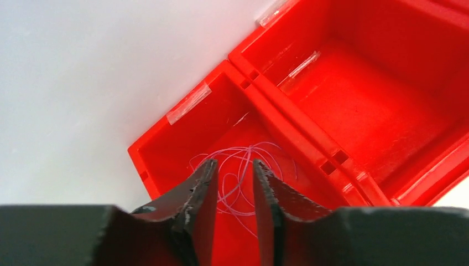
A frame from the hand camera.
Q: Measured only along the gripper's pointing direction, how far away from the fingertips is the red tray @ <355, 64>? Report lengths in centimetres.
A: 12.3 cm
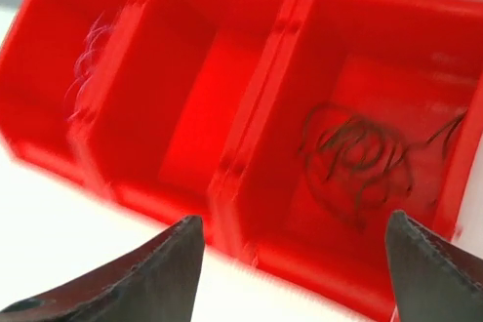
Q: Measured only along the gripper's pointing direction, how far away from the fingertips is the red tray @ <278, 106>? Report lengths in centimetres.
A: 10.2 cm
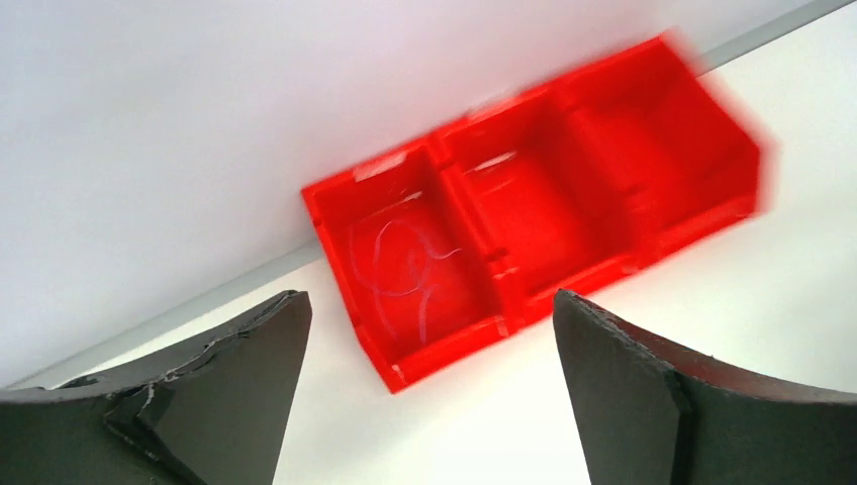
Q: Measured only along the gripper's pointing direction, how far away from the fingertips is the red tray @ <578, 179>? Report lengths in centimetres.
A: 21.7 cm
